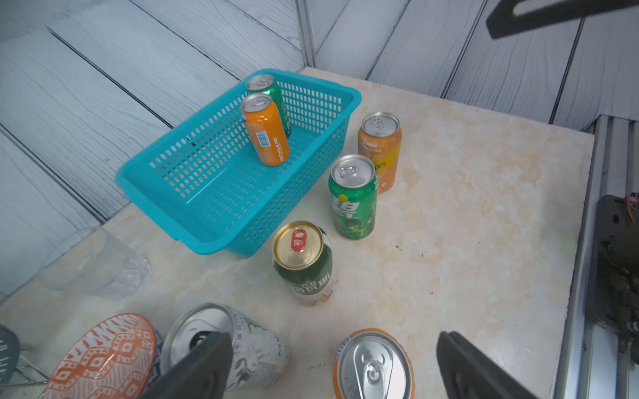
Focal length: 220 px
**Looking at the orange can near (260, 115), how wide is it? Tell me briefly.**
About 6.2 cm across.

**Can you tell me whether the basket or the patterned orange bowl is closer to the camera? Tell me briefly.**
The patterned orange bowl is closer to the camera.

